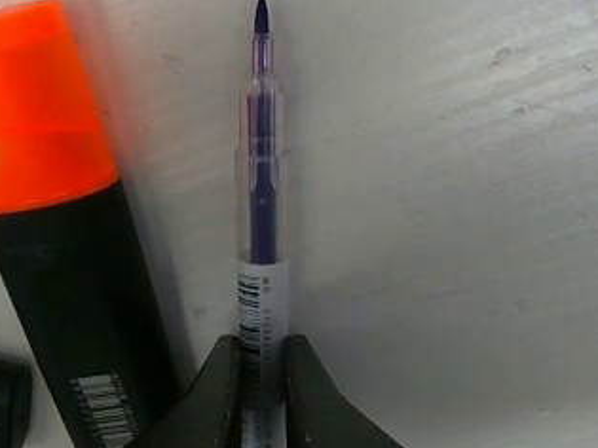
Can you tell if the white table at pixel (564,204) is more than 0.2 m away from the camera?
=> no
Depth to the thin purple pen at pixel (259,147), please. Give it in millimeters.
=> 129 mm
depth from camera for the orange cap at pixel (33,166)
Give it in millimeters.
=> 122 mm
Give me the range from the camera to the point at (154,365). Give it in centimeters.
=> 14.1 cm
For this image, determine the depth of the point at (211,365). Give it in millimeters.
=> 130 mm
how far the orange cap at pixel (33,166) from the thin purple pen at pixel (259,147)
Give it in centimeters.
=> 3.8 cm
